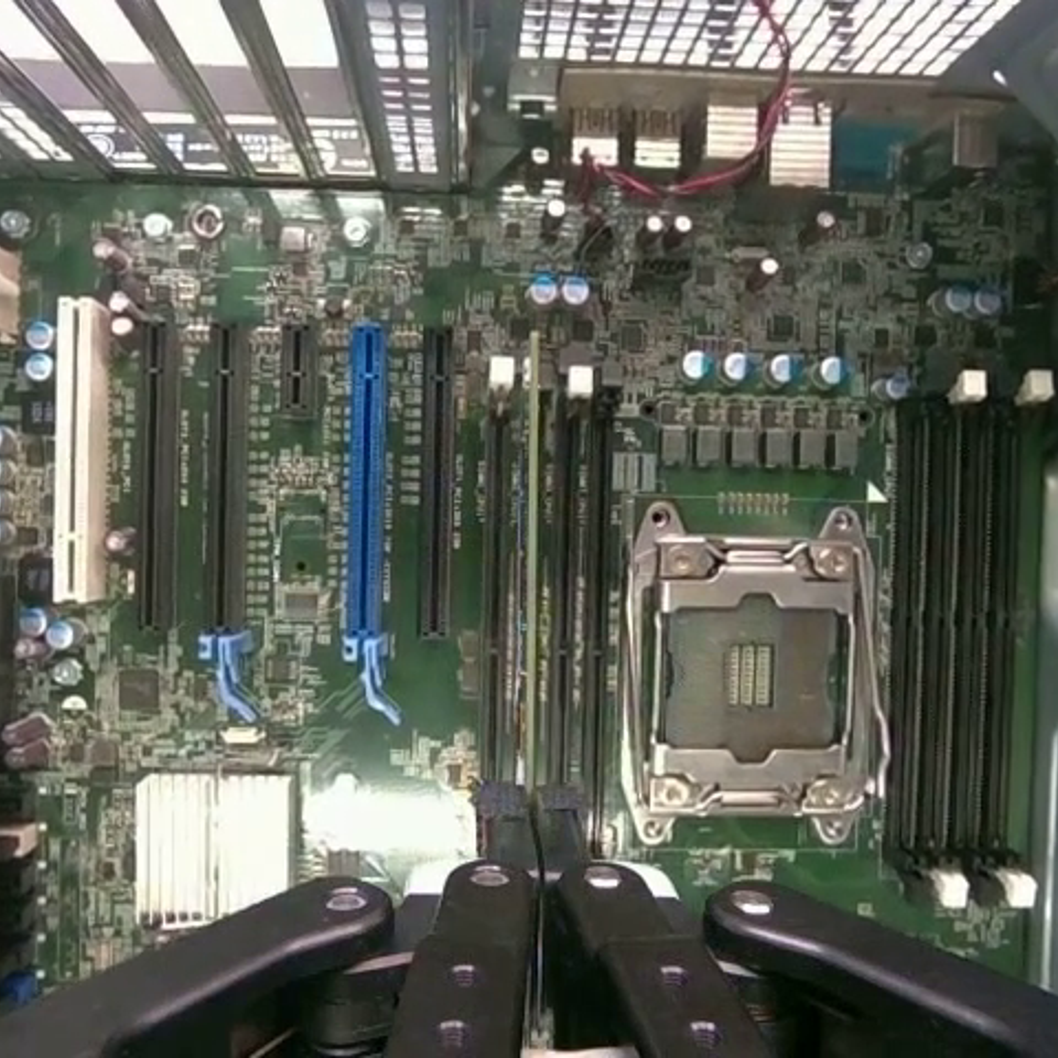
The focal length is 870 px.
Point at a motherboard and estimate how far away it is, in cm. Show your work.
Pixel: (393, 505)
Opposite edges: (19, 573), (1037, 564)
Span in pixels = √((1037 − 19)² + (573 − 564)²) = 1018 px
Physical span ≈ 30.6 cm
Distance = focal length × physical span / span in pixels = 870 × 30.6 / 1018 = 26.2 cm
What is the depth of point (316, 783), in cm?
25.9
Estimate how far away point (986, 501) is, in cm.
26.2
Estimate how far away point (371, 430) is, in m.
0.251
